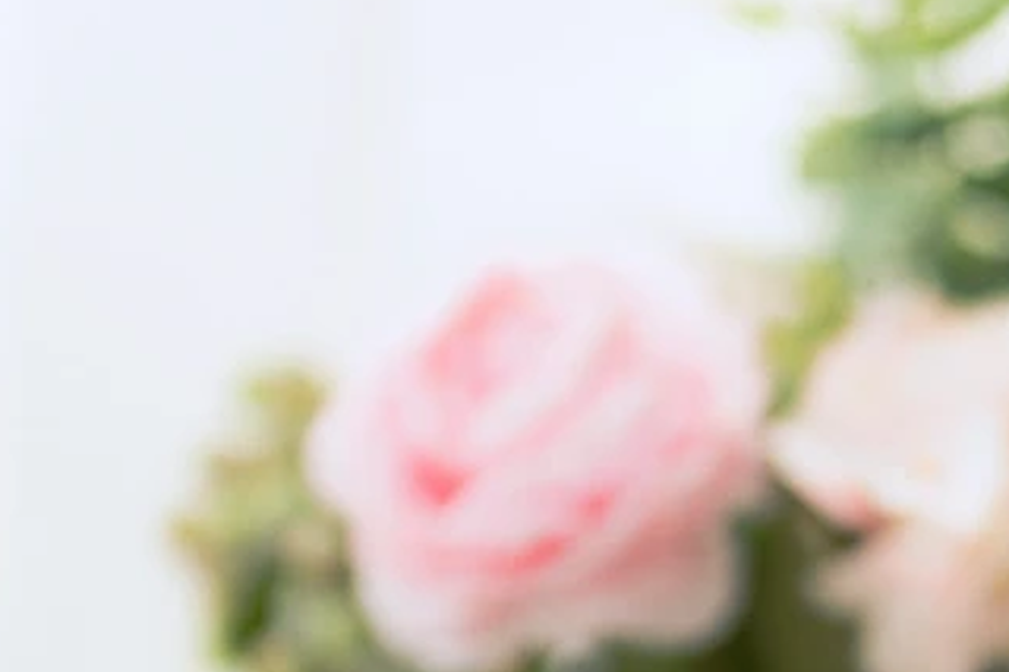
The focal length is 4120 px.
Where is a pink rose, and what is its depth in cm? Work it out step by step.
Pixel: (547, 471)
Opposite edges: (354, 560), (758, 373)
Span in pixels = √((758 − 354)² + (560 − 373)²) = 445 px
True span ≈ 8.6 cm
Depth = focal length × true span ÷ span in pixels = 4120 × 8.6 ÷ 445 = 79.6 cm
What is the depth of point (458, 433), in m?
0.80
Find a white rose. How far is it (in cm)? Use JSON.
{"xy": [997, 500], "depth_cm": 78.7}
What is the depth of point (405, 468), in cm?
79.9
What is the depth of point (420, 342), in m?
0.80
